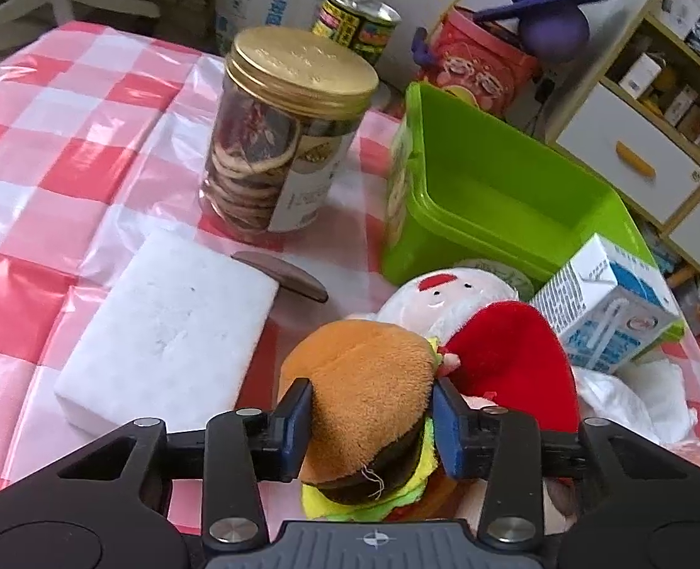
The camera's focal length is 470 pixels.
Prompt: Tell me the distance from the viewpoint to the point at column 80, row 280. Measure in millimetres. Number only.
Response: 213

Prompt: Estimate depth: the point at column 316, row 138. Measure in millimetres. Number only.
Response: 229

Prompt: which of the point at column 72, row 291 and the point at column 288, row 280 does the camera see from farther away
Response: point at column 288, row 280

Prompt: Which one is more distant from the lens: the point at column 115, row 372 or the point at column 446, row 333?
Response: point at column 446, row 333

